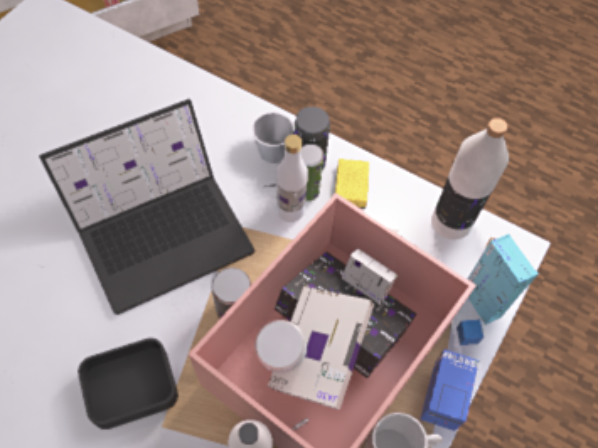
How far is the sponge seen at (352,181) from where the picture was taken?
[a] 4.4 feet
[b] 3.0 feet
a
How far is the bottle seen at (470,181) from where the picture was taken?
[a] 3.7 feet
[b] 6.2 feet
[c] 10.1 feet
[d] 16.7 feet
a
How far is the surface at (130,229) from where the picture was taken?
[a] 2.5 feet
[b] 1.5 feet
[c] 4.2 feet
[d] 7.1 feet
c
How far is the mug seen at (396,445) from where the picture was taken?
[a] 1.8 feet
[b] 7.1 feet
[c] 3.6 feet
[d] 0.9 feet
c
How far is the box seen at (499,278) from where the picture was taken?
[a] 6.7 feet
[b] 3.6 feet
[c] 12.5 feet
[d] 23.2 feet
b
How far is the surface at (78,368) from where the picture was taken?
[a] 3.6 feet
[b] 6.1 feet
a
